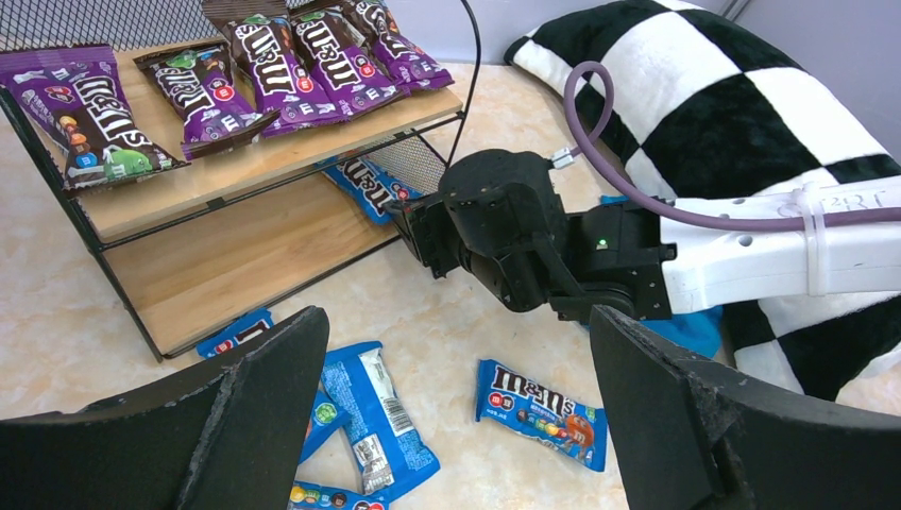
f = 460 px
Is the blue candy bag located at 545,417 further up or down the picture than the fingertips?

down

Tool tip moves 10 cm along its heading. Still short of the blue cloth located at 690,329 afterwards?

yes

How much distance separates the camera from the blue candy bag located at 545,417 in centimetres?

41.4

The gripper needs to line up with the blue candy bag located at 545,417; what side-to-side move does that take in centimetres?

right by 7.9

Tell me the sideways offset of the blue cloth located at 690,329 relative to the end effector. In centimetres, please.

right by 24.7

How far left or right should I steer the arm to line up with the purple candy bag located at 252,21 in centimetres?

left by 15.4

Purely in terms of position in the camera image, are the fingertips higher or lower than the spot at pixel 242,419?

higher

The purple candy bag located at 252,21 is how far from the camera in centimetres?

34.0

